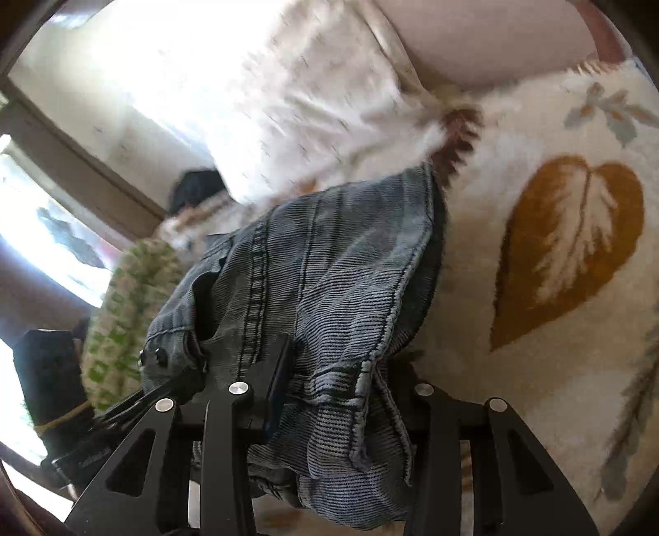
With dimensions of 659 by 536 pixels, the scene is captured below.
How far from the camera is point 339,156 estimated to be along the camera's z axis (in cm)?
31.3

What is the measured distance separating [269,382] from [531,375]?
4.95 inches

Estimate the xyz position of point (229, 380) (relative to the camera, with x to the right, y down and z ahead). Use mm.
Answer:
(-53, 57, 122)

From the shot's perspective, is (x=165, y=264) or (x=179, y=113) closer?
(x=165, y=264)

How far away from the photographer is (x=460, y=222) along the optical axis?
0.166 metres

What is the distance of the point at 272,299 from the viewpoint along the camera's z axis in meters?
0.133

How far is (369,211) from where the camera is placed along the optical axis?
0.439 feet

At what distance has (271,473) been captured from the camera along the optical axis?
84mm

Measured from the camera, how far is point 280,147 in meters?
0.320

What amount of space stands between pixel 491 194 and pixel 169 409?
0.225 m

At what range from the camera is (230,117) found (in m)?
0.351

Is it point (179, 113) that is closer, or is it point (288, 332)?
point (288, 332)

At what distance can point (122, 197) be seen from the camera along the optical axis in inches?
34.62

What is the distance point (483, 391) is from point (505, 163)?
17.6 cm

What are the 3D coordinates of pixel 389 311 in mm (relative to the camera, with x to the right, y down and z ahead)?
(21, 12, 85)

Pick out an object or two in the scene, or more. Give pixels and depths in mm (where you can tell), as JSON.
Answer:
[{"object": "green-and-white cloth", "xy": [128, 305], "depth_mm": 387}, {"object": "dark garment", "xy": [194, 189], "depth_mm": 561}, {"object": "blanket", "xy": [569, 247]}, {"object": "pants", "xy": [338, 263], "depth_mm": 119}]

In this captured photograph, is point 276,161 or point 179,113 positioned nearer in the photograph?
point 276,161

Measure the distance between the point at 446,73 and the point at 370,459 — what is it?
1.365 ft
